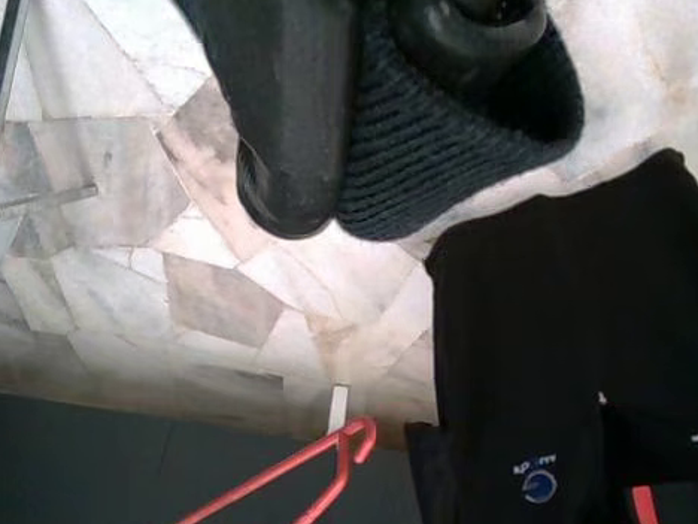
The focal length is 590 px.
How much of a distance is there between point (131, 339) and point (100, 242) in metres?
0.333

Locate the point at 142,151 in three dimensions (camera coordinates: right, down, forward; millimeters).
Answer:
(-368, -197, 1039)

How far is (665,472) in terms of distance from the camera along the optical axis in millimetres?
537

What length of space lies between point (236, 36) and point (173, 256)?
1193 millimetres

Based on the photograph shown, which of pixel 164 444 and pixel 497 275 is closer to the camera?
pixel 497 275

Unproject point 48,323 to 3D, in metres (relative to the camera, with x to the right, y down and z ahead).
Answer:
(-0.745, 0.150, 1.431)

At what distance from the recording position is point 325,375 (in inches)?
58.56

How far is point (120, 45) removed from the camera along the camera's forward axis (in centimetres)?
89.8

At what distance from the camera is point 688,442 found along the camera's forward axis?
544mm

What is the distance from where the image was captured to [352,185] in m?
0.084

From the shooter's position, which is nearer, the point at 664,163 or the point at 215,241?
the point at 664,163

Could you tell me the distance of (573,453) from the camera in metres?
0.590

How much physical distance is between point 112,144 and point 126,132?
0.134ft

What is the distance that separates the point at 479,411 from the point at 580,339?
138 mm

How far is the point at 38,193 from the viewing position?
1.126m

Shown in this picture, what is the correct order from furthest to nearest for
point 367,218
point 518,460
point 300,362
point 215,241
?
1. point 300,362
2. point 215,241
3. point 518,460
4. point 367,218

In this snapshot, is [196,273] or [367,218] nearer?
[367,218]

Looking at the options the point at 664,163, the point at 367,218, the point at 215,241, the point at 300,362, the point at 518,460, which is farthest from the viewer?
the point at 300,362

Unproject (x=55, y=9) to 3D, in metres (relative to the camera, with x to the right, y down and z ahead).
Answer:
(-0.439, -0.377, 0.865)

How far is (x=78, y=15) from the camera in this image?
0.870 m

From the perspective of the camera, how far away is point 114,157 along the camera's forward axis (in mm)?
1052

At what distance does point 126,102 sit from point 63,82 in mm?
104

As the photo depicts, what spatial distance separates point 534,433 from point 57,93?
0.889m
